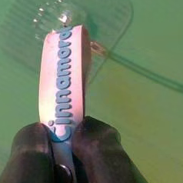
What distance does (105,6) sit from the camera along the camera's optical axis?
164 millimetres

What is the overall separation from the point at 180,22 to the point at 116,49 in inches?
1.35

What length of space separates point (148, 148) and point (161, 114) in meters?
0.021

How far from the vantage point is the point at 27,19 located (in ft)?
0.527

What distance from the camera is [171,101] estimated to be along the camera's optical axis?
181 millimetres

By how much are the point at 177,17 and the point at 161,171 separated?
87mm

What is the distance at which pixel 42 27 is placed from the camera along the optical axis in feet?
0.534

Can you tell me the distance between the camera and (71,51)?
0.340 ft

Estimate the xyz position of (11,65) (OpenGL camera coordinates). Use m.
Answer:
(-0.043, 0.014, -0.165)

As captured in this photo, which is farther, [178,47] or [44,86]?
[178,47]

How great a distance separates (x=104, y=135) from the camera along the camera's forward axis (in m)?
0.083

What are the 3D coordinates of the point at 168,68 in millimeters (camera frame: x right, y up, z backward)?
(40, 12, -176)

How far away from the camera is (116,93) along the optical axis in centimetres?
17.6

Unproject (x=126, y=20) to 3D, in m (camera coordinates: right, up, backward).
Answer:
(0.017, 0.036, -0.167)

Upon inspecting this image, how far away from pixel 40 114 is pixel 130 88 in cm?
8.8

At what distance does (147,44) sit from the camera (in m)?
0.172

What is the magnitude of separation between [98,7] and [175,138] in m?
0.085

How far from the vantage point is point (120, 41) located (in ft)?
0.556

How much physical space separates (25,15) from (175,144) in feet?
0.361
